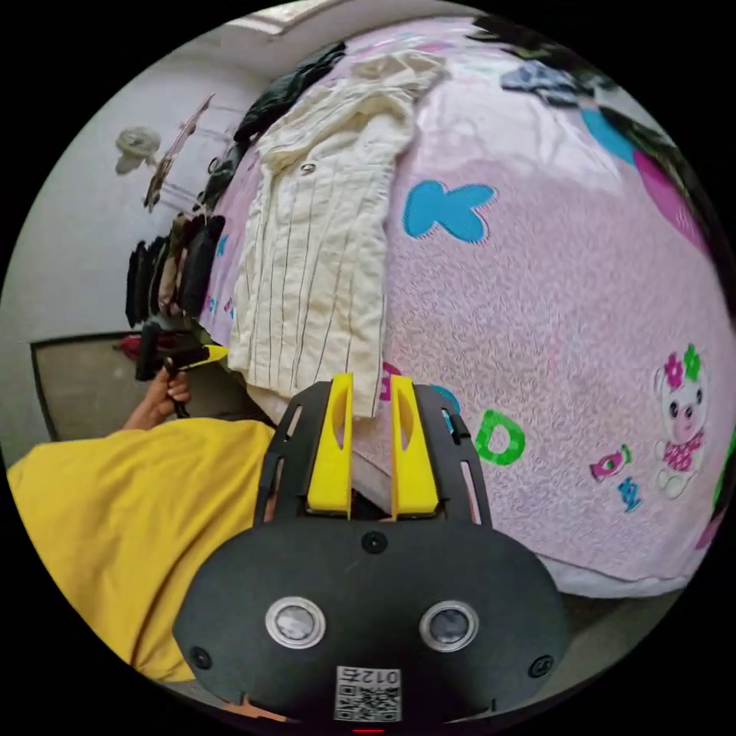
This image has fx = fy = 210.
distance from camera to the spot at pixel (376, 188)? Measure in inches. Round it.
Approximately 7in.

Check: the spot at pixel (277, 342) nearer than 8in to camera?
No.

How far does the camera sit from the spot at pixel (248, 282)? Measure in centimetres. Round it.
Approximately 35cm.

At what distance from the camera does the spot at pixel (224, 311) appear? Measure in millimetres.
Approximately 475mm.

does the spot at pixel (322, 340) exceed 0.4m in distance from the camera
No.

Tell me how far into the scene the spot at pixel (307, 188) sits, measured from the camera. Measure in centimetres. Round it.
Approximately 25cm.

